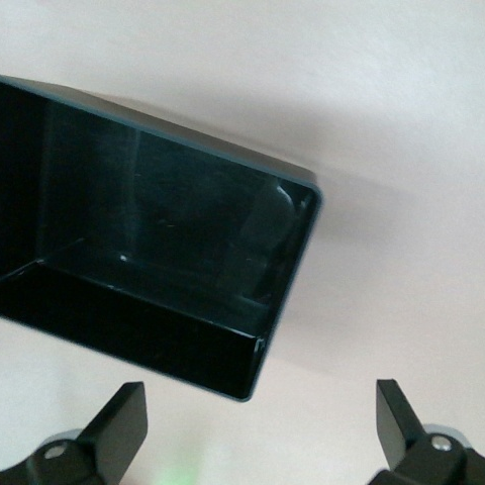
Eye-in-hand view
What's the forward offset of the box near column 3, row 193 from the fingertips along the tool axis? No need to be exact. ~26cm
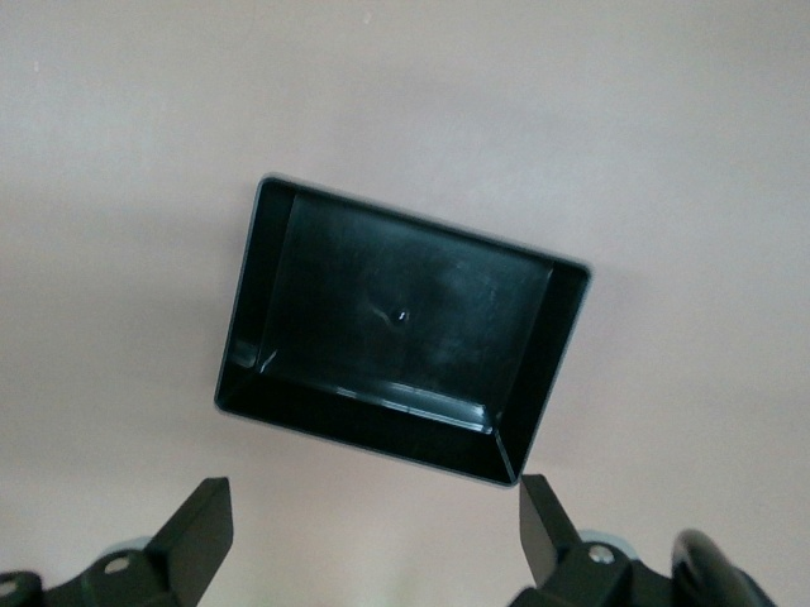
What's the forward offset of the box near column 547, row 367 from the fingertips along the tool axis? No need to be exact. ~34cm
